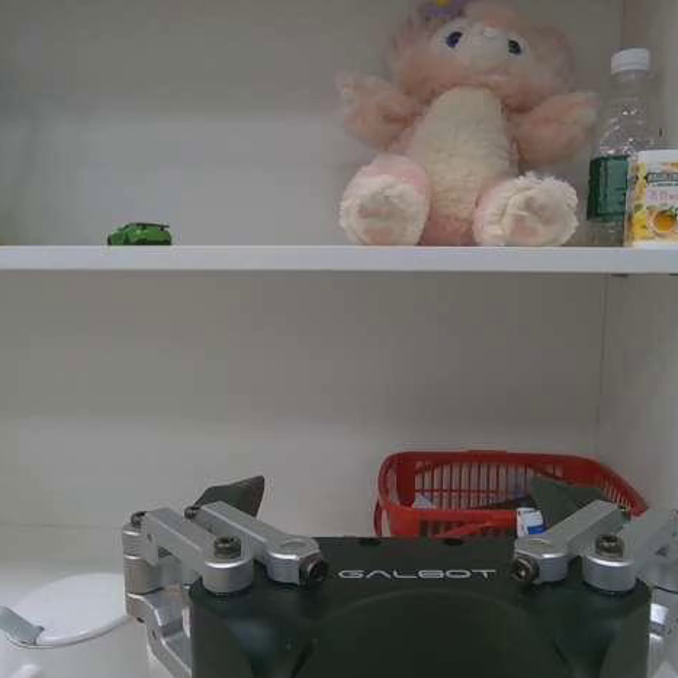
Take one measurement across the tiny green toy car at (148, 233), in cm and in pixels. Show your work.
Physical size: about 5.2 cm
Opposite edges: (113, 233), (169, 233)
Size in pixels = 169 - 113 = 56 px
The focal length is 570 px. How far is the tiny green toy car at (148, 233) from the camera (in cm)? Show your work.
Depth = focal length * physical size / size in pixels = 570 * 5.2 / 56 = 52.9 cm
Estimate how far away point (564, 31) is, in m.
0.622
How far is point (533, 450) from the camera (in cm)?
68.9
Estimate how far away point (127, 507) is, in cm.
73.2
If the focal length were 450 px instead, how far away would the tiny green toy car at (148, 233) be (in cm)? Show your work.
Depth = focal length * physical size / size in pixels = 450 * 5.2 / 56 = 41.8 cm
